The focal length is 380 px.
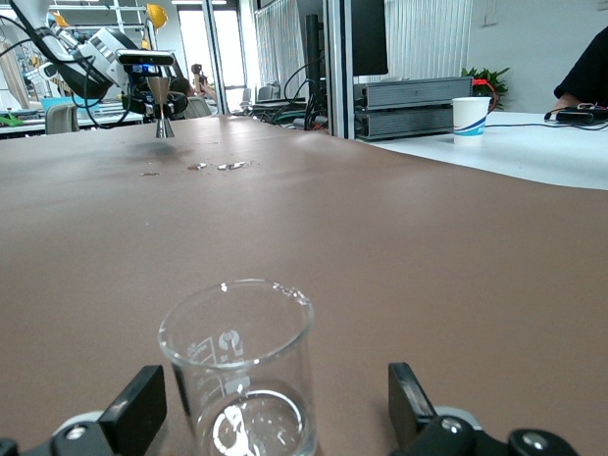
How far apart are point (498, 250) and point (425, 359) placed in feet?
0.458

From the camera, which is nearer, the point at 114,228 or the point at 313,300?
the point at 313,300

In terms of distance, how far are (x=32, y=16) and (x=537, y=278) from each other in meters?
0.962

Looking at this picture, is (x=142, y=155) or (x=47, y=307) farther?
(x=142, y=155)

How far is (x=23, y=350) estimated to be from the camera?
0.675 ft

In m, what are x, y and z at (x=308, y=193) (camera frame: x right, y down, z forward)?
(0.005, -0.041, 0.455)

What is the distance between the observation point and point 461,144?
73.4 cm

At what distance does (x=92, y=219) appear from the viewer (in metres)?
0.421

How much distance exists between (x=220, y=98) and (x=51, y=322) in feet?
5.479

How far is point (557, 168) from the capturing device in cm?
52.9

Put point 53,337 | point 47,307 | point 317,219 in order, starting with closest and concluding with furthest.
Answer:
point 53,337
point 47,307
point 317,219

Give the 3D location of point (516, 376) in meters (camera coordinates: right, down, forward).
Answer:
(0.093, 0.065, 0.164)

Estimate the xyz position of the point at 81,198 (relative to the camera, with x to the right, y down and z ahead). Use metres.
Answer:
(-0.304, -0.040, 0.516)

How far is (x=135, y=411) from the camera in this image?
0.121 m

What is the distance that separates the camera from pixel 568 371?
6.45 inches

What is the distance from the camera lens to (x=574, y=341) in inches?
7.14

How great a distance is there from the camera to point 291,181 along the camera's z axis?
0.512 metres

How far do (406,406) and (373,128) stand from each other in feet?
2.551

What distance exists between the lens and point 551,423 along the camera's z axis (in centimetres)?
14.1

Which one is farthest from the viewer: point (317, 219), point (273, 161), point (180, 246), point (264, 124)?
point (264, 124)

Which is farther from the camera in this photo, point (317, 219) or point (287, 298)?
point (317, 219)

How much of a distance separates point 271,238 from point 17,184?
0.554 m

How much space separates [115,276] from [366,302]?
0.618ft
